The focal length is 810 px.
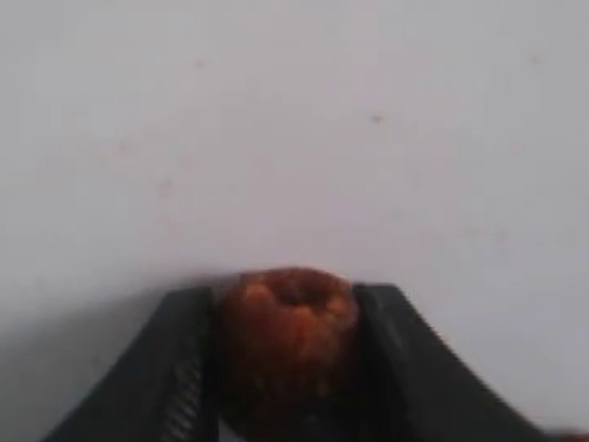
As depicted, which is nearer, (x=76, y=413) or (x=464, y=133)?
(x=76, y=413)

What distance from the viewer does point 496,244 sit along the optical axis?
123 millimetres

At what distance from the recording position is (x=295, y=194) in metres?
0.119

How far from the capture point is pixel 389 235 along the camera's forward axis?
12.2cm

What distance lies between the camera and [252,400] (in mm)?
103

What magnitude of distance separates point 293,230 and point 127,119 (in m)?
0.030

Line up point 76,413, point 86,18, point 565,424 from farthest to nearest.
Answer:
point 565,424 > point 86,18 > point 76,413

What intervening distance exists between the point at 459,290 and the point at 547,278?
0.51 inches

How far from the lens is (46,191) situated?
0.118 meters

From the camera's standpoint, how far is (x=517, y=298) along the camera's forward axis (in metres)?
0.126

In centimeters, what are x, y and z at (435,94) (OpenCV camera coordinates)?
(2.0, -1.8, 11.5)

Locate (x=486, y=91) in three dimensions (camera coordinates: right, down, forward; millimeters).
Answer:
(27, -18, 115)

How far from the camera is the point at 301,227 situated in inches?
4.78

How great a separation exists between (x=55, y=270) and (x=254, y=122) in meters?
0.038

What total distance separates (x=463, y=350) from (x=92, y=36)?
0.073m

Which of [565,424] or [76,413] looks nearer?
[76,413]

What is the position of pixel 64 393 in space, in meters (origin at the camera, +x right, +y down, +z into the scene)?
(-0.036, 0.027, 0.129)

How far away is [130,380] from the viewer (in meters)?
0.092

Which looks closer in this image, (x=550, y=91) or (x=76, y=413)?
(x=76, y=413)

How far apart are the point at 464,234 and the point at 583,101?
2.5 centimetres

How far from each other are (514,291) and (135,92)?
0.064 meters

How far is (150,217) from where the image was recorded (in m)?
0.120

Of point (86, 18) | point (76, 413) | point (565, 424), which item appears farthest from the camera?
point (565, 424)
